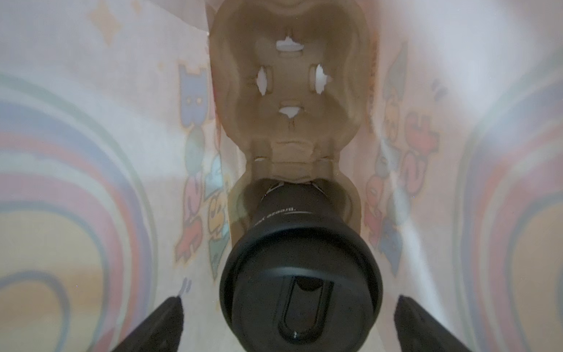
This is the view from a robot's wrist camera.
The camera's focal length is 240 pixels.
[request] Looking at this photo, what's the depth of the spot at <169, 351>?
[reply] Roughly 0.087 metres.
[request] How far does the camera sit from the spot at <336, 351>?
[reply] Around 0.116 metres.
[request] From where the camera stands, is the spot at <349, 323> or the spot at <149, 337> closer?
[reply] It's the spot at <149, 337>.
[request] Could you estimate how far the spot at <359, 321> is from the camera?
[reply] I'd say 0.111 metres.
